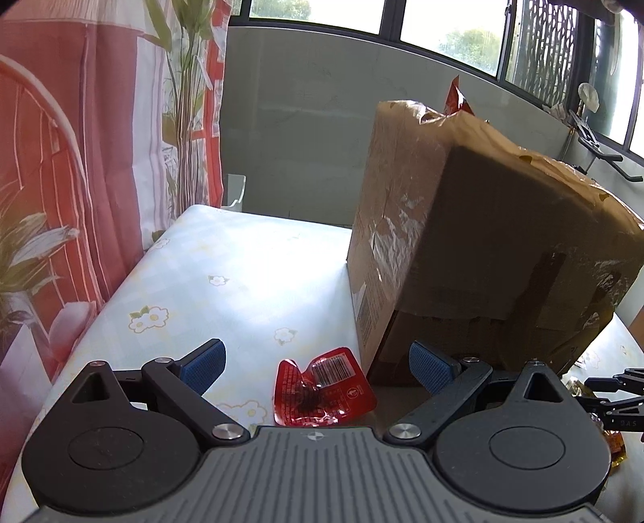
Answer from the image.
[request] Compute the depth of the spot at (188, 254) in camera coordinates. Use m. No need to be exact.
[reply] 0.38
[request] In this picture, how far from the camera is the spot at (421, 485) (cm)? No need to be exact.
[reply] 4
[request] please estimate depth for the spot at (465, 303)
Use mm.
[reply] 193
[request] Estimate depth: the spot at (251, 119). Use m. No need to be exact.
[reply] 1.24
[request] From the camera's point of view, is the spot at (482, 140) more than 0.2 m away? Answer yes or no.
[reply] No.
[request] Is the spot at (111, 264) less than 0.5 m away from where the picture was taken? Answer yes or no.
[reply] Yes.
